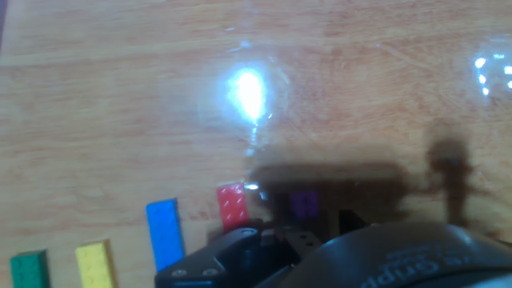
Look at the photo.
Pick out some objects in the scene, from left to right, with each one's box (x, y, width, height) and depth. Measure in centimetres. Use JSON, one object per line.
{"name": "green toy brick", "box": [10, 250, 40, 38], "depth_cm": 21.4}
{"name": "yellow toy brick", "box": [76, 242, 39, 46], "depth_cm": 21.5}
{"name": "blue toy brick", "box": [146, 199, 38, 73], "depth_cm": 21.5}
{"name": "red toy brick", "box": [217, 183, 32, 49], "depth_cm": 21.8}
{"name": "purple toy brick", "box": [290, 192, 28, 28], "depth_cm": 22.3}

